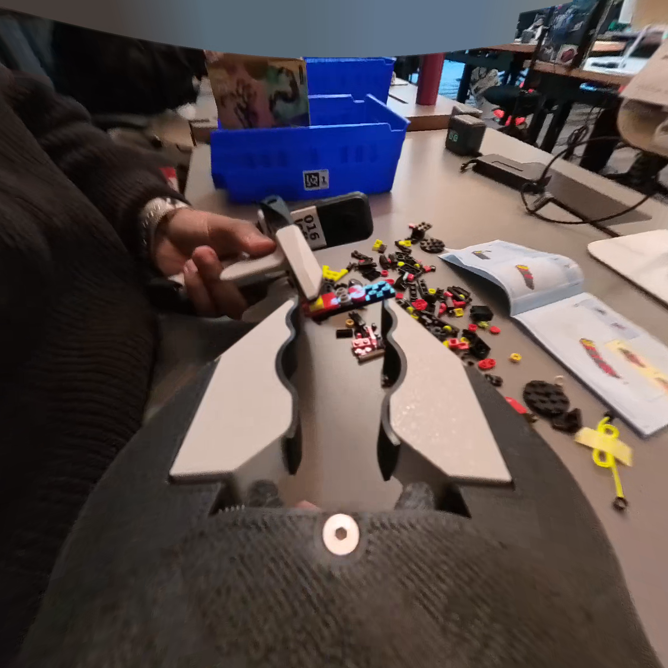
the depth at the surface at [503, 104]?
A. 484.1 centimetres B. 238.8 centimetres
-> B.
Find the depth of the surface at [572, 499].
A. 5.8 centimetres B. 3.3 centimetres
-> A.
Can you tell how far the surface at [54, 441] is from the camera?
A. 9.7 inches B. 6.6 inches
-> B.
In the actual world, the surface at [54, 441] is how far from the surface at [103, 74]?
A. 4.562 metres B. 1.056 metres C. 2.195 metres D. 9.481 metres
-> B.
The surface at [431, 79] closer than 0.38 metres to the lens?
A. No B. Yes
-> A.
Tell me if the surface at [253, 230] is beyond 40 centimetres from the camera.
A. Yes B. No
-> B.
